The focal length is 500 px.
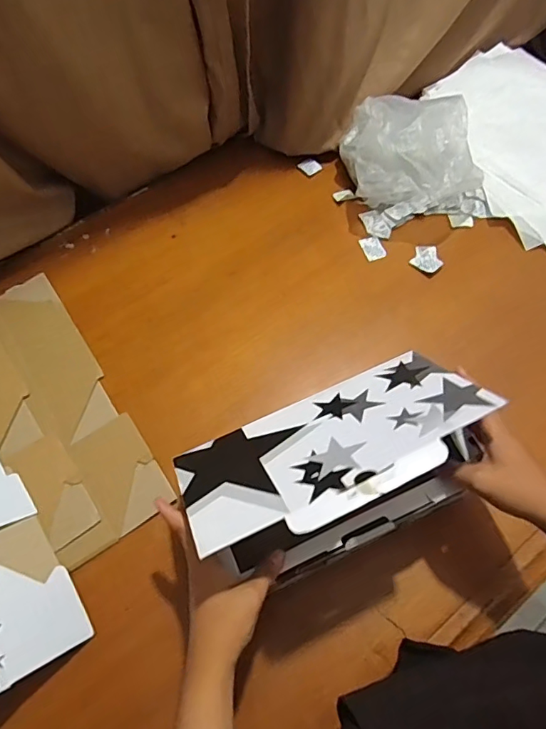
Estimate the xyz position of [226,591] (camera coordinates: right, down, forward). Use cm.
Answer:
(-3.7, 18.2, 39.8)

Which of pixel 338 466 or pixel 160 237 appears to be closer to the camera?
pixel 338 466

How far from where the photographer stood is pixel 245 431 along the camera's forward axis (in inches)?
19.62

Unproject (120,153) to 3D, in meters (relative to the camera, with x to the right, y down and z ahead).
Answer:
(-0.217, -0.300, 0.709)

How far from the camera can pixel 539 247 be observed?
2.350 feet

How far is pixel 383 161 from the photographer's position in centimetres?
68.8

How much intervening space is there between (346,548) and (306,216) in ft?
1.640

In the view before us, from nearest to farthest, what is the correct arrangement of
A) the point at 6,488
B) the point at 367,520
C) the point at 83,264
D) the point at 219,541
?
the point at 219,541, the point at 367,520, the point at 6,488, the point at 83,264

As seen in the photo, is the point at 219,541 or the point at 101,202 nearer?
the point at 219,541

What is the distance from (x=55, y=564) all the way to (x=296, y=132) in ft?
2.234

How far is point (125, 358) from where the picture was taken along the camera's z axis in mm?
661

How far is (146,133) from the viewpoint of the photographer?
70.7 cm

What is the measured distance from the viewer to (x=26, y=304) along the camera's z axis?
2.288 feet

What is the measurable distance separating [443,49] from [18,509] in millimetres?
936

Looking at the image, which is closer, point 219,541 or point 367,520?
point 219,541

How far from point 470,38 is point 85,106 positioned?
66.6 centimetres

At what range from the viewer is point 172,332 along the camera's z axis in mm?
680

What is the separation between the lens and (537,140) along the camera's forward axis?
2.612 ft

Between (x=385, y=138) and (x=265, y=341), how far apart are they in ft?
1.065

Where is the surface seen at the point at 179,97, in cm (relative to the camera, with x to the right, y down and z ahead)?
(-13.1, -37.3, 69.5)

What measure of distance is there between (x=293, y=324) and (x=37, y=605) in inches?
17.17

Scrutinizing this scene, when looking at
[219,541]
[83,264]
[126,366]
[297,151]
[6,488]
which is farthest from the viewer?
[297,151]

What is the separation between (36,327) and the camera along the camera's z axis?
2.225ft
